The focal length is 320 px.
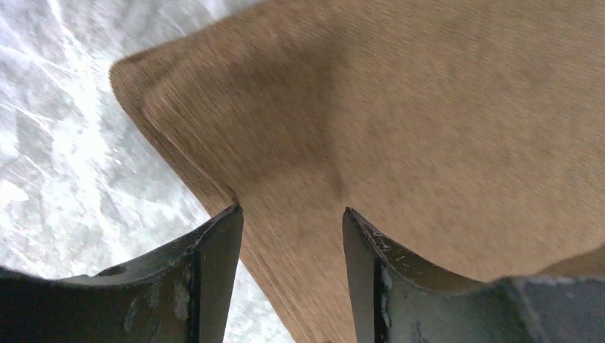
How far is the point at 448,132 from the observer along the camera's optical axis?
0.491 ft

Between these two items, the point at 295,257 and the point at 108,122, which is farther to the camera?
the point at 295,257

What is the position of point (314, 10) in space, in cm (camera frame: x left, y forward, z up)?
(-0.5, 12.2, 6.1)

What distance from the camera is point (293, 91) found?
13.5 centimetres

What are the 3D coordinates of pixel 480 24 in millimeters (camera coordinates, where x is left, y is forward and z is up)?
(-73, 130, 60)

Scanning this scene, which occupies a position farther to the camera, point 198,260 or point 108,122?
point 108,122

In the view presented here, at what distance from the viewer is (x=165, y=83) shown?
12.8 cm

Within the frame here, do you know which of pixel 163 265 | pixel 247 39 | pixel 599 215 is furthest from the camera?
pixel 599 215

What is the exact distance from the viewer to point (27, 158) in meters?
0.140

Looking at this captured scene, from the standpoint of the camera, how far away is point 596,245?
0.185 meters

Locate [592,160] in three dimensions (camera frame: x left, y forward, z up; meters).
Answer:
(-0.146, 0.158, 0.006)

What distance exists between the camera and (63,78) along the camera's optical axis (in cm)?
12.6

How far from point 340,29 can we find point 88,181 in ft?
0.428

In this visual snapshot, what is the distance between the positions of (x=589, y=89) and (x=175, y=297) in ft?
0.602

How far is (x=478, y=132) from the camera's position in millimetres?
150

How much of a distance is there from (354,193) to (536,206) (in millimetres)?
101

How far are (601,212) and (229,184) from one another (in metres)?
0.201

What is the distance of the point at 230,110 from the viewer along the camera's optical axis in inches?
5.30

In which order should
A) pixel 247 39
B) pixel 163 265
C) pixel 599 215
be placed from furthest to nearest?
pixel 599 215 → pixel 247 39 → pixel 163 265

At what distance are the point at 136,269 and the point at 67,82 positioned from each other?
94 mm

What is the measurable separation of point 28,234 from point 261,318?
13.2 cm

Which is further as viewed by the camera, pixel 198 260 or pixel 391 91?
pixel 391 91

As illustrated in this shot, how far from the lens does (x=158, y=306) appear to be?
0.212ft
